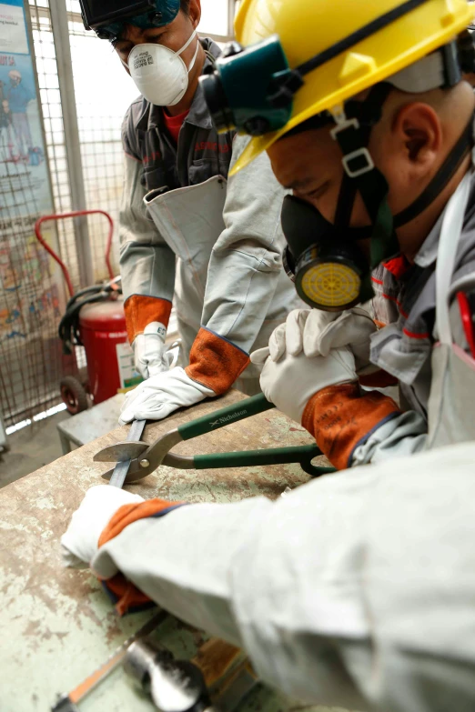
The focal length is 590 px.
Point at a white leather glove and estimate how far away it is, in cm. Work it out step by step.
Position in the image: (325, 335)
Endpoints: (270, 336), (376, 330)
Size in pixels = √((376 - 270)² + (336 - 330)²) = 106 px
Physical size ≈ 14.2 cm
Distance = focal length · physical size / size in pixels = 590 · 14.2 / 106 = 79.0 cm
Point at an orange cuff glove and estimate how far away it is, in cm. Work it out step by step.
Position in the image: (113, 530)
Endpoints: (119, 614), (141, 502)
Size in pixels = √((141 - 119)² + (614 - 502)²) = 114 px
Physical size ≈ 12.0 cm
Distance = focal length · physical size / size in pixels = 590 · 12.0 / 114 = 62.1 cm
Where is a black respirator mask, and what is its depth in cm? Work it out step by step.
Position in the image: (338, 243)
Endpoints: (311, 305), (391, 86)
Size in pixels = √((391 - 311)² + (305 - 86)²) = 233 px
Physical size ≈ 26.2 cm
Distance = focal length · physical size / size in pixels = 590 · 26.2 / 233 = 66.3 cm
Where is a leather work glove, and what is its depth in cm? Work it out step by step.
Position in the image: (105, 529)
Endpoints: (111, 487), (117, 612)
Size in pixels = √((117 - 111)² + (612 - 487)²) = 125 px
Physical size ≈ 13.8 cm
Distance = focal length · physical size / size in pixels = 590 · 13.8 / 125 = 65.1 cm
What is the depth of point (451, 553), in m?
0.382
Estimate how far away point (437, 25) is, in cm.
56.3
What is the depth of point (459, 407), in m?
0.573
